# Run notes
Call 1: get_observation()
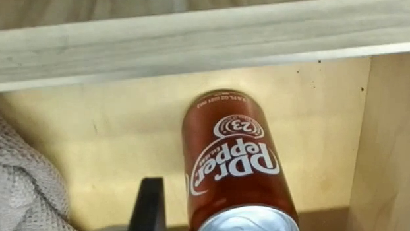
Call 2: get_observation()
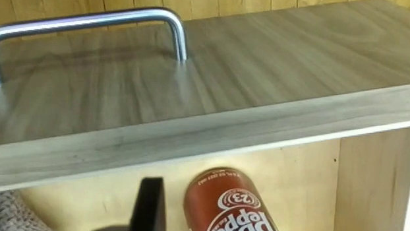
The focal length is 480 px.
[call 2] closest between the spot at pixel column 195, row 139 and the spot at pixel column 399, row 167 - the spot at pixel column 195, row 139
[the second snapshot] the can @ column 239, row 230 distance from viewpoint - 29.5 cm
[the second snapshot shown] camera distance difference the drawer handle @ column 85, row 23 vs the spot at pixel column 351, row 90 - 3.9 cm
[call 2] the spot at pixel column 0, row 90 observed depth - 25.9 cm
